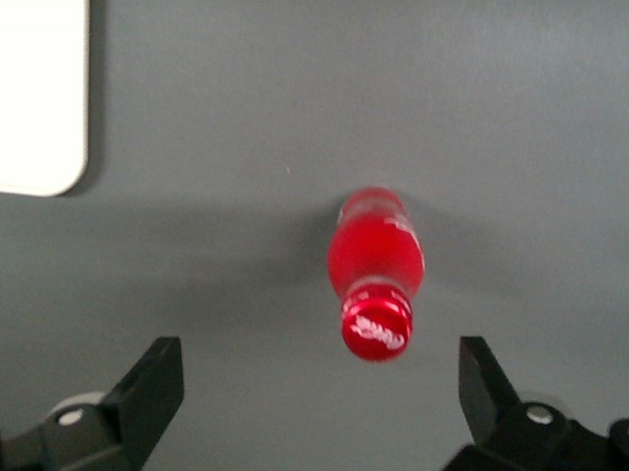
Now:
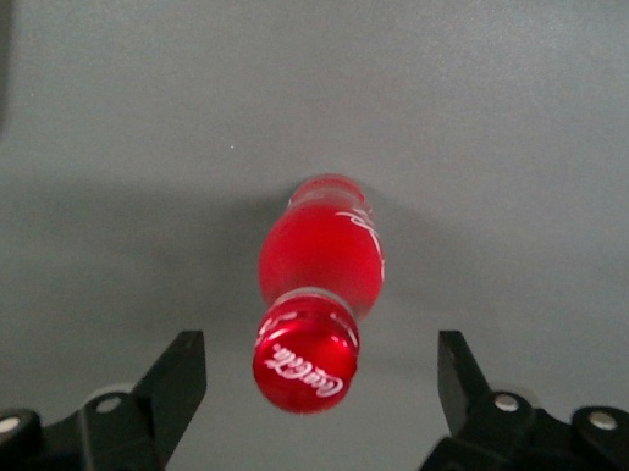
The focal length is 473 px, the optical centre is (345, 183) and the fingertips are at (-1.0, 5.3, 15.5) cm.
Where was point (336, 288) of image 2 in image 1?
[391, 276]
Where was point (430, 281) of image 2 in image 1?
[462, 269]
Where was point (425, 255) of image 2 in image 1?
[457, 247]
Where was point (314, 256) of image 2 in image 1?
[371, 254]
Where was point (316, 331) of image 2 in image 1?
[382, 304]
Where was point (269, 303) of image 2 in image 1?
[341, 293]
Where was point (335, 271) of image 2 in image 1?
[388, 264]
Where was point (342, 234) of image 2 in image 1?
[390, 236]
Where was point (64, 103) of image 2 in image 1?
[149, 146]
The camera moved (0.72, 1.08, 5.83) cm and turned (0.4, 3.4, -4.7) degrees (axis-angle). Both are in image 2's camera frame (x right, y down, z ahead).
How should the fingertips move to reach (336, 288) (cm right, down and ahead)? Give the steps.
Match in image 1: (391, 276)
Lens distortion: small
Without the rotation = (391, 276) rotated by (-0.4, -3.4, 4.7) degrees = (355, 281)
Shift in x = 355 - 336 = 19 px
Pixels from centre = 355 - 345 = 10 px
Depth = (focal length · move right - pixels from centre · move ahead) / shift = (473 · 0.72 - 10 · 5.83) / 19 = (340.56 - 58.3) / 19 = 282.26 / 19 = 14.9 cm
Right of the camera = (x - centre x) · depth / focal length = (336 - 345) · 14.9 / 473 = -0.3 cm
Down from the camera = (y - centre y) · depth / focal length = (288 - 183) · 14.9 / 473 = 3.3 cm
Offset = (right, down, depth) - fingertips = (-0.3, 3.3, 14.9) - (-1.0, 5.3, 15.5) = (0.7, -2.0, -0.6) cm
Would the fingertips close on that exact spot? no
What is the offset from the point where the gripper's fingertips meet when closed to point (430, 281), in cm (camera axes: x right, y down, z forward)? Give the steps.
Match in image 1: (462, 269)
Lens distortion: small
Without the rotation = (462, 269) rotated by (-0.4, -3.4, 4.7) degrees = (425, 279)
Shift in x = 425 - 430 = -5 px, too small to triangulate
Depth ≈ 30.9 cm
Right of the camera = (x - centre x) · depth / focal length = (430 - 345) · 30.9 / 473 = 5.6 cm
Down from the camera = (y - centre y) · depth / focal length = (281 - 183) · 30.9 / 473 = 6.4 cm
Offset = (right, down, depth) - fingertips = (5.6, 6.4, 30.9) - (-1.0, 5.3, 15.5) = (6.6, 1.1, 15.4) cm
Would the fingertips close on that exact spot? no
